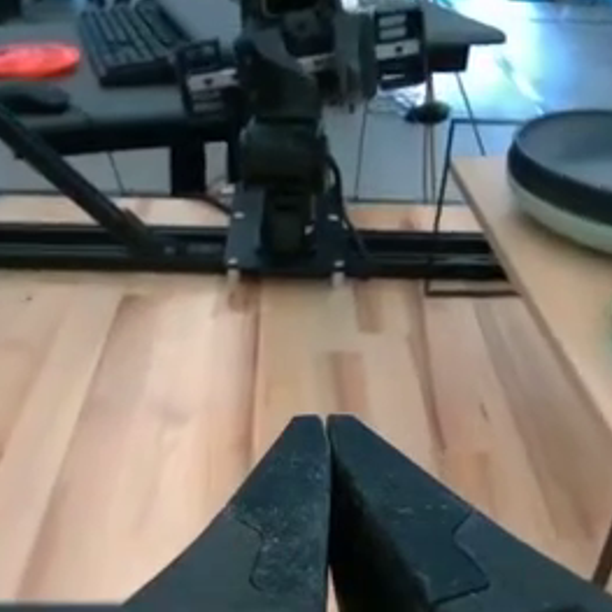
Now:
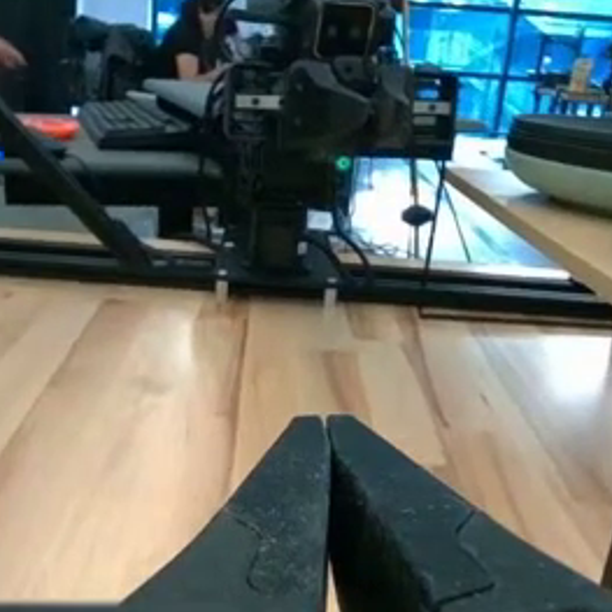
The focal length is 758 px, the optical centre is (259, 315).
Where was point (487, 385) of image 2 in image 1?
[488, 387]
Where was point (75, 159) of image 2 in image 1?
[78, 111]
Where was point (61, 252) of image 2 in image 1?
[74, 239]
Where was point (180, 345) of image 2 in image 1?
[196, 357]
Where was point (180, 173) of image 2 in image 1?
[183, 119]
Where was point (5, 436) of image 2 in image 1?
[45, 492]
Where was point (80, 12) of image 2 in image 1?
out of view
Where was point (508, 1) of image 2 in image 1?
out of view
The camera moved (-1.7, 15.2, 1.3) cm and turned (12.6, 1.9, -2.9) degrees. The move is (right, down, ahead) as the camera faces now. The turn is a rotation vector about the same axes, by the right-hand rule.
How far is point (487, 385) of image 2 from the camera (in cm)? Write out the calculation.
In image 1: (488, 387)
Lens distortion: small
With the camera's turn undone = (488, 387) rotated by (-12.6, -1.9, 2.9) degrees = (463, 572)
Disparity in y = 572 - 385 = 187 px
Pixels from centre = 572 - 315 = 257 px
Depth = (focal length × move down - pixels from centre × move ahead) / disparity = (758 × 15.2 - 257 × 1.3) / 187 = (11521.6 - 334.1) / 187 = 11187.5 / 187 = 59.8 cm
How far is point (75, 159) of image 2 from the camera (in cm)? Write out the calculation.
In image 1: (78, 111)
Lens distortion: small
With the camera's turn undone = (78, 111) rotated by (-12.6, -1.9, 2.9) degrees = (64, 272)
Disparity in y = 272 - 159 = 113 px
Pixels from centre = 272 - 315 = -43 px
Depth = (focal length × move down - pixels from centre × move ahead) / disparity = (758 × 15.2 - (-43) × 1.3) / 113 = (11521.6 - (-55.9)) / 113 = 11577.5 / 113 = 102.5 cm
